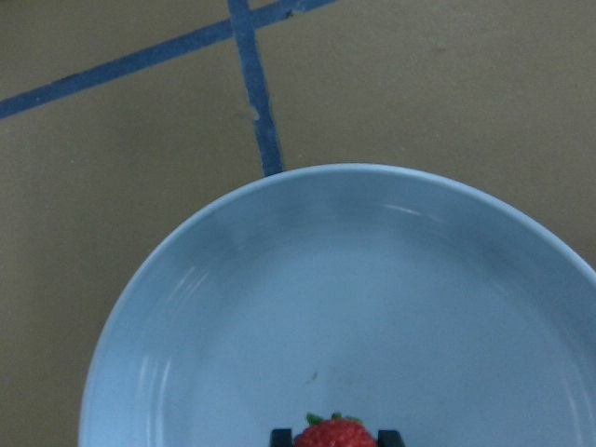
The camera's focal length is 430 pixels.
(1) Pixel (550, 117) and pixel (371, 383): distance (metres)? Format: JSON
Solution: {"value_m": 0.122}
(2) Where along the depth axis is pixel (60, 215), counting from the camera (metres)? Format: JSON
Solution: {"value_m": 0.208}
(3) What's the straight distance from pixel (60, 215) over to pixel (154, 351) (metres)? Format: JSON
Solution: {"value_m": 0.086}
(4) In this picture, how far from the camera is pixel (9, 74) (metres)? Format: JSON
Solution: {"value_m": 0.225}
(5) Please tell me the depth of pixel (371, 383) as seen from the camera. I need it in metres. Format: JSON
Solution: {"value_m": 0.163}
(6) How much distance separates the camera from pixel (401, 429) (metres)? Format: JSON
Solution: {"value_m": 0.159}
